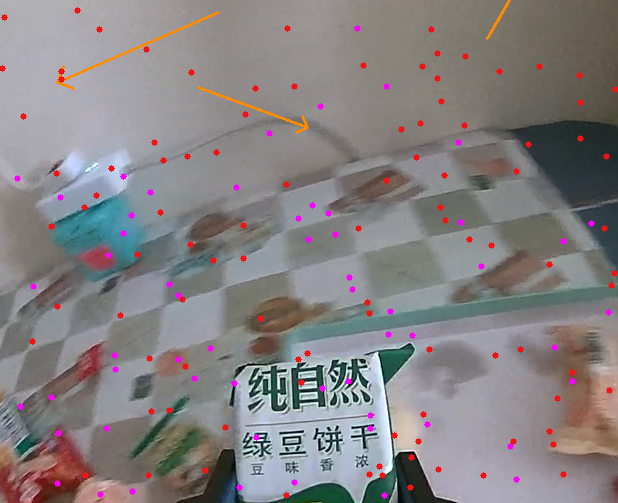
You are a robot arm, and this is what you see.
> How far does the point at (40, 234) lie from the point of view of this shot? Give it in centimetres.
about 52.5 centimetres
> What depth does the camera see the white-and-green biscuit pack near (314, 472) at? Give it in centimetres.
about 9.2 centimetres
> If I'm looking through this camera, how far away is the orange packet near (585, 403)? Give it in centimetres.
about 22.2 centimetres
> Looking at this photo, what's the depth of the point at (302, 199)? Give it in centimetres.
about 49.2 centimetres
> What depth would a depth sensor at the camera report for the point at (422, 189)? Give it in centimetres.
about 46.0 centimetres
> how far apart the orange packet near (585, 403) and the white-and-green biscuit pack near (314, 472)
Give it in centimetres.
about 21.6 centimetres
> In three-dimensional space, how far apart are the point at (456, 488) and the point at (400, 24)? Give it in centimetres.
about 44.5 centimetres
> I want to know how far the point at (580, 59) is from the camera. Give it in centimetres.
about 46.1 centimetres
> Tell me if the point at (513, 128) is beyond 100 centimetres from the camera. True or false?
false
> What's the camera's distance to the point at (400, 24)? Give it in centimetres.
about 43.6 centimetres
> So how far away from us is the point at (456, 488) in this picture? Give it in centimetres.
about 23.4 centimetres
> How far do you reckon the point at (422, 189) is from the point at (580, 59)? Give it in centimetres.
about 30.1 centimetres
